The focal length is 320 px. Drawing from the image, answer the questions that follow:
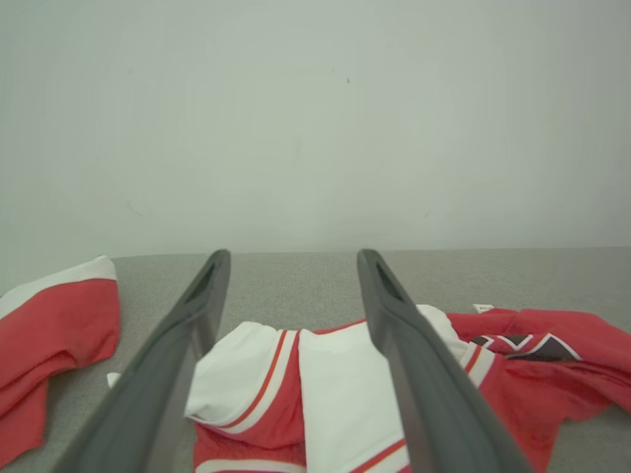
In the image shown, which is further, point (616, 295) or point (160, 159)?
point (160, 159)

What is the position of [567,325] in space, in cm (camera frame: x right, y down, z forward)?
(18.3, 6.5, 24.4)

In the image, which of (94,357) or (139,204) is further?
(139,204)

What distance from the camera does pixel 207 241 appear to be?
59.6cm

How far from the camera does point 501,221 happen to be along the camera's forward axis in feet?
2.138

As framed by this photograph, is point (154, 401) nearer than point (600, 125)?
Yes

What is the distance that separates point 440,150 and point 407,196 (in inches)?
3.86

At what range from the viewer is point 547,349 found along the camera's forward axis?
0.224 meters

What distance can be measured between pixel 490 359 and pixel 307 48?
480mm

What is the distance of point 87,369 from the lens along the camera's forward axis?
249 millimetres

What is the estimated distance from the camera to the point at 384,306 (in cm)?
8.4

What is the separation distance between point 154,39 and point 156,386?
0.561 m

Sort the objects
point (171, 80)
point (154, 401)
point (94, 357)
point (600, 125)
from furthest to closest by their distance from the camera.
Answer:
point (600, 125) > point (171, 80) > point (94, 357) > point (154, 401)

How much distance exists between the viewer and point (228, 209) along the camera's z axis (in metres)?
0.576

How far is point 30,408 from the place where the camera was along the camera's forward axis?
197mm

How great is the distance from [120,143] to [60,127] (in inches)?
3.97

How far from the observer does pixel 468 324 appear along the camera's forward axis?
0.845 ft

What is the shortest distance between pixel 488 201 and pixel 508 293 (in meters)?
0.308

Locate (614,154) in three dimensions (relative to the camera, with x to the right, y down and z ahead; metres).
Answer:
(0.565, -0.156, 0.623)

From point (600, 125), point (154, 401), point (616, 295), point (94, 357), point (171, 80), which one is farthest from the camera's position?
point (600, 125)

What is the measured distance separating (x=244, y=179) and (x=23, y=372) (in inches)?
16.36

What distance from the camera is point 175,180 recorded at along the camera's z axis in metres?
0.545

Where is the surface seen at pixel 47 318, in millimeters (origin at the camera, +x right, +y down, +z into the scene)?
(-199, 62, 220)
